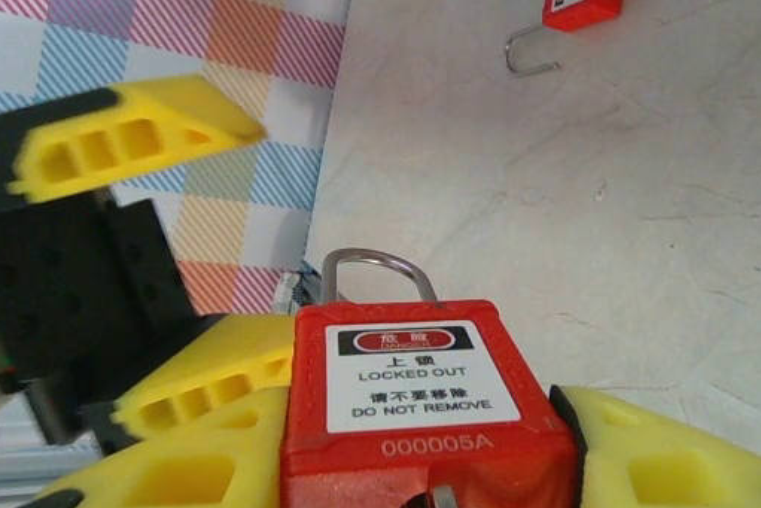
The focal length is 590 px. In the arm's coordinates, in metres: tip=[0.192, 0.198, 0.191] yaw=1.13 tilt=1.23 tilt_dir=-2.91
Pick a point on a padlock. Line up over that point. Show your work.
Padlock: pixel (428, 440)
Spot straight below the gripper: (425, 423)
Offset right in the image: about 0.016 m
Offset up in the image: about -0.003 m
Image right, in the arm's axes = (cos(yaw), sin(yaw)) = (cos(1.13), sin(1.13)) = (0.427, 0.904)
Image up, in the arm's axes = (-sin(yaw), cos(yaw)) = (-0.904, 0.427)
Move = offset right * image right + offset up * image up = 0.016 * (0.427, 0.904) + (-0.003) * (-0.904, 0.427) = (0.010, 0.013) m
Goal = tip + move = (0.192, 0.198) + (0.010, 0.013) = (0.202, 0.211) m
Length of the move = sqrt(0.010^2 + 0.013^2) = 0.016 m
Lined up to begin with (within 0.02 m)? 0.016 < 0.02, so yes
